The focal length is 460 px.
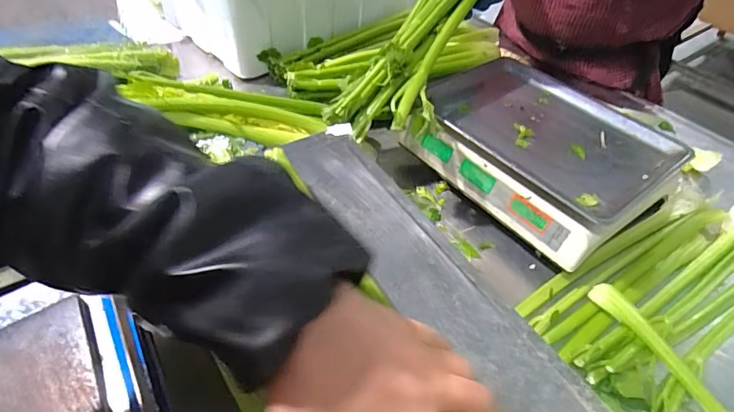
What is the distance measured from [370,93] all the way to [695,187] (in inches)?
21.91

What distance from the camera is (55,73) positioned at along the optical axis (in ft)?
0.80

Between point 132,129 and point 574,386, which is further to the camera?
point 574,386

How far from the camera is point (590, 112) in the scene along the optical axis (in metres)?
0.70

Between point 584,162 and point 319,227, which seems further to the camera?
point 584,162

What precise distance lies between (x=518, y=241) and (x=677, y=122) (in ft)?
1.60

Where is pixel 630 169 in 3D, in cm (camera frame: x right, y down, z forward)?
(34.9, -4.8, 61.7)

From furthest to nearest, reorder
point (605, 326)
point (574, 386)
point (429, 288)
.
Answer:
1. point (605, 326)
2. point (429, 288)
3. point (574, 386)

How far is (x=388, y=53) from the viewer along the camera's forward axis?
0.65 m

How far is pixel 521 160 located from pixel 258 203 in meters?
0.48

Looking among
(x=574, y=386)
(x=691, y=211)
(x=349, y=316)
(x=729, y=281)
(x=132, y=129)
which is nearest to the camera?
(x=349, y=316)

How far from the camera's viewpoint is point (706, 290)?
595mm

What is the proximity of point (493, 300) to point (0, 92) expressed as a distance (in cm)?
34.6

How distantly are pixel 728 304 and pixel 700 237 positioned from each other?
0.10m

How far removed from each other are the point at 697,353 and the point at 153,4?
1.99m

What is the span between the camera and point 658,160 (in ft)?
2.06

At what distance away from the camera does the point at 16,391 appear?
0.37 m

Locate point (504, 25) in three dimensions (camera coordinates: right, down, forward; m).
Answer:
(0.314, -0.413, 1.060)

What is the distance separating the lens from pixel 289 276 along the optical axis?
208 millimetres

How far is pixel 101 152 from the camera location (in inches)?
8.86

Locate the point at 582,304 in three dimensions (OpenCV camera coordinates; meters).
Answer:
(0.262, 0.121, 0.566)

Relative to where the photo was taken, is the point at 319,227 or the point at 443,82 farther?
the point at 443,82

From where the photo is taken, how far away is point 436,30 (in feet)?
2.20
